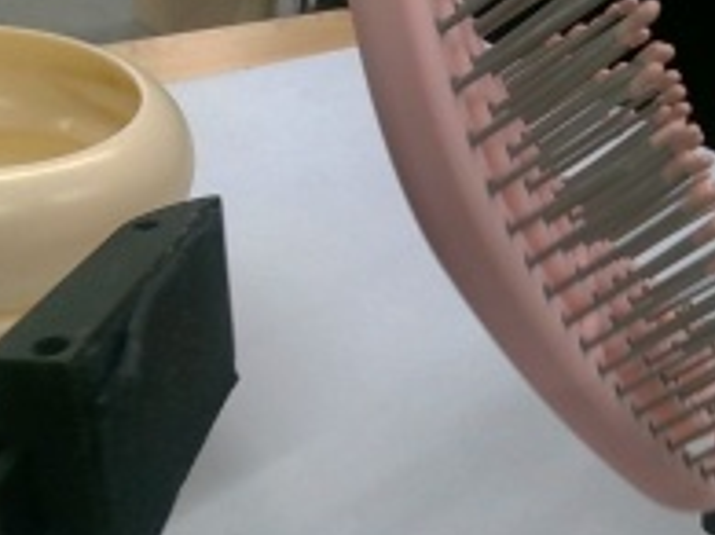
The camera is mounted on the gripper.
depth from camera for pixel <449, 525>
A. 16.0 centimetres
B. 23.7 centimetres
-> B
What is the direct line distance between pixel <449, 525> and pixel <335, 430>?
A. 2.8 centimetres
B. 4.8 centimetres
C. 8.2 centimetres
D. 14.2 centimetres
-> B
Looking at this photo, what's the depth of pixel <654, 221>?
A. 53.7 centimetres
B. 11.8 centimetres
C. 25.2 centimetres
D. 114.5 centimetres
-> B
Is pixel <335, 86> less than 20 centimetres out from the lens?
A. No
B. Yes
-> A
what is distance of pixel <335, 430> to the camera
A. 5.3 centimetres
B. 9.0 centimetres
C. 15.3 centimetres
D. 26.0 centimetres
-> D
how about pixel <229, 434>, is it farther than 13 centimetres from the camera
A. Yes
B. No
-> A
